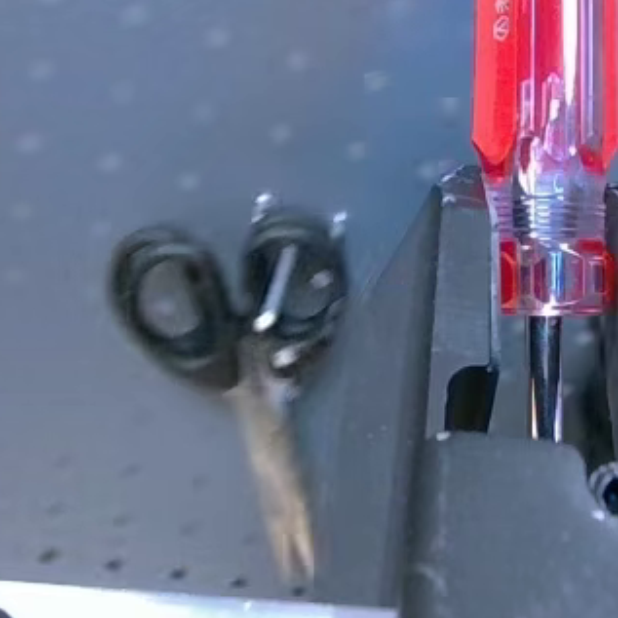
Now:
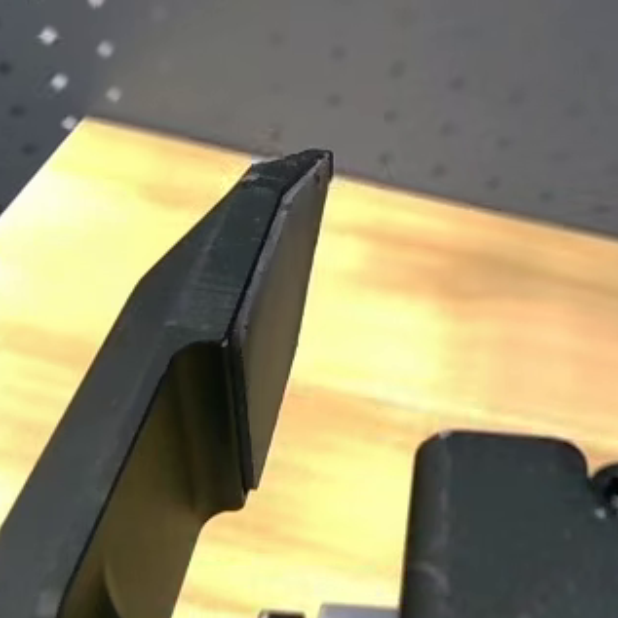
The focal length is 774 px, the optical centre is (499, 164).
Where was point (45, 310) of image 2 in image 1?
out of view
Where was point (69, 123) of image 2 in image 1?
out of view
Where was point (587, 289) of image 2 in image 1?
out of view
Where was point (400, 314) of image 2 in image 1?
out of view
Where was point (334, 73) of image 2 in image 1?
out of view
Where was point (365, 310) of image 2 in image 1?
out of view
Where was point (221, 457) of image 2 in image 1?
on the gripper
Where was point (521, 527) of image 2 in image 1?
on the gripper
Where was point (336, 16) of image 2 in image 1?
out of view
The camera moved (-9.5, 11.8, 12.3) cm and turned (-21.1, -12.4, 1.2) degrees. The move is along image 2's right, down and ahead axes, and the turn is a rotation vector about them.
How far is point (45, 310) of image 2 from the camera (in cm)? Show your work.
Same point in image 1: out of view, so can't triangulate
Depth ≈ 26.9 cm
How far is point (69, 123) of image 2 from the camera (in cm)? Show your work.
Same point in image 1: out of view, so can't triangulate
Depth ≈ 32.7 cm
